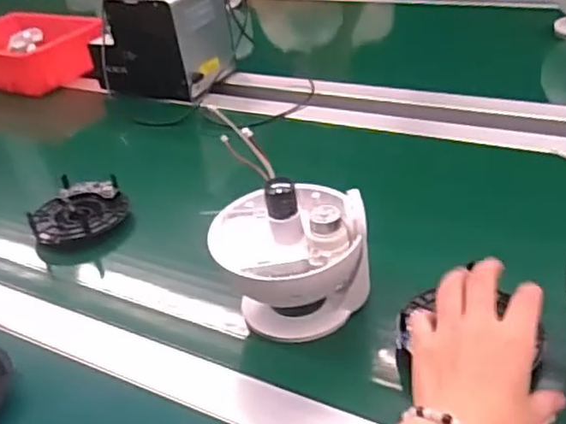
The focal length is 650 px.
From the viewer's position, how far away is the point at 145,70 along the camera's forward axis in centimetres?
95.8

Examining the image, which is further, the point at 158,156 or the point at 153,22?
the point at 158,156

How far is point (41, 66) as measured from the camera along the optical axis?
1068 millimetres

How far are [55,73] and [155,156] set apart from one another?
0.221 metres

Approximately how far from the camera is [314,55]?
173.7cm

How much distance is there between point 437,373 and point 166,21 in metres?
0.681

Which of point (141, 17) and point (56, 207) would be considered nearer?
point (56, 207)

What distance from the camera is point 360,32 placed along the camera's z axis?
1779 mm

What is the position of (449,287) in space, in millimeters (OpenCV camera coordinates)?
(105, 48, 408)

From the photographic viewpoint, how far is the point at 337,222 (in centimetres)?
47.4

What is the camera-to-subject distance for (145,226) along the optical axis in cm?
106.5

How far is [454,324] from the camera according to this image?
38.5 cm

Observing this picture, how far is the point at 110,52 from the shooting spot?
974 mm

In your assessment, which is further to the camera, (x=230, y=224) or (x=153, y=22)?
(x=153, y=22)

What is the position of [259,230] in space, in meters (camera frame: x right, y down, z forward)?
(-0.018, 0.014, 0.514)

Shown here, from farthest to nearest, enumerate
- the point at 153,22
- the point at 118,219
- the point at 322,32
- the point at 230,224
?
1. the point at 322,32
2. the point at 153,22
3. the point at 118,219
4. the point at 230,224

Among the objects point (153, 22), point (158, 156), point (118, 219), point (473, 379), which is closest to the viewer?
point (473, 379)

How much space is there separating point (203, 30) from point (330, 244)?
1.906ft

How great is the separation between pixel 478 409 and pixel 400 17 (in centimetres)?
155.1

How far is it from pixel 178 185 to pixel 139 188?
2.63 inches

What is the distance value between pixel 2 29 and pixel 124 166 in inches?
16.63

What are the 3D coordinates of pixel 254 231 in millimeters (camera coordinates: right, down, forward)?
(-22, 15, 514)

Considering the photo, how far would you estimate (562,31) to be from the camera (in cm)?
101.1
